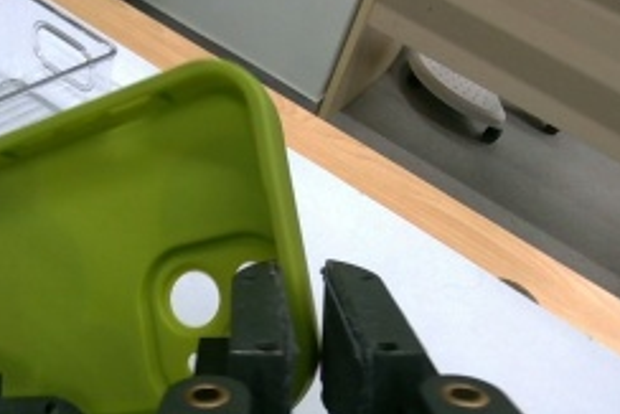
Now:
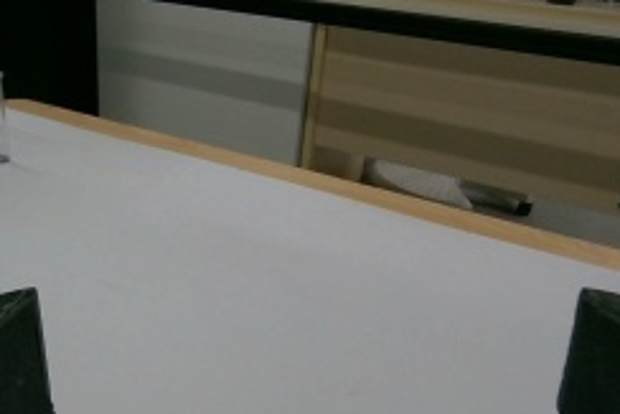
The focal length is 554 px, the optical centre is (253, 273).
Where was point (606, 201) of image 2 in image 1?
out of view
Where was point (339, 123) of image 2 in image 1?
[401, 6]
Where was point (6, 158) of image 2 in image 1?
hidden
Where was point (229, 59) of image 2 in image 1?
out of view
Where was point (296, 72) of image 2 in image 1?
out of view
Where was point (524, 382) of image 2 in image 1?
out of view
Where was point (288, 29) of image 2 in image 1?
out of view
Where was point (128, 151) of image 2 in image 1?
hidden
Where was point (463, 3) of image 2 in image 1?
out of view
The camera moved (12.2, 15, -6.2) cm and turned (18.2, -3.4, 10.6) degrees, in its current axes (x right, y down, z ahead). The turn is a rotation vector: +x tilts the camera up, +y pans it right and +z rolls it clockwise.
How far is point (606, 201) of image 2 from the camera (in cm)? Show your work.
Same point in image 1: out of view, so can't triangulate
Depth ≈ 130.2 cm
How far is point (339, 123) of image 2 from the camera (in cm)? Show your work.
Same point in image 1: (401, 6)
Lens distortion: small
Without the rotation = (401, 6) rotated by (-18.2, 3.4, -10.6) degrees = (388, 174)
Shift in y = 174 - 123 = 51 px
Pixels from centre = 174 - 273 = -99 px
Depth = (focal length * move down - pixels from centre * move ahead) / shift = (554 * 15 - (-99) * (-6.2)) / 51 = (8310 - 613.8) / 51 = 7696.2 / 51 = 150.9 cm
